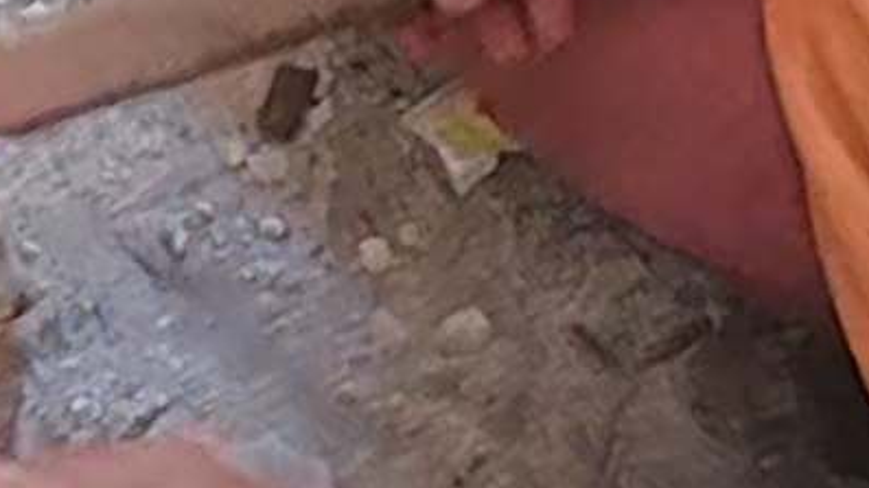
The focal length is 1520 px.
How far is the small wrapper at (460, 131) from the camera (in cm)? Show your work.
Edges: (427, 95), (491, 175)
Physical size ≈ 3.9 cm
Size in pixels = sqrt((491 - 427)^2 + (175 - 95)^2) = 102 px
Depth = focal length * physical size / size in pixels = 1520 * 3.9 / 102 = 58.1 cm
